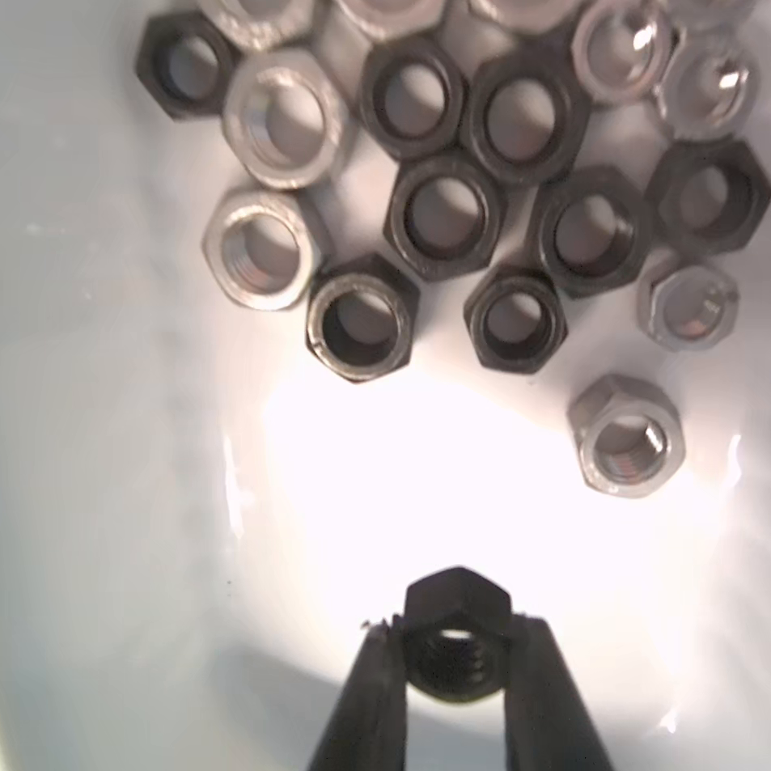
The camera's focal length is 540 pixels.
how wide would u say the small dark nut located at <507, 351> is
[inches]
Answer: about 0.8in
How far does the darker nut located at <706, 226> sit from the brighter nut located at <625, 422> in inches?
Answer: about 1.8in
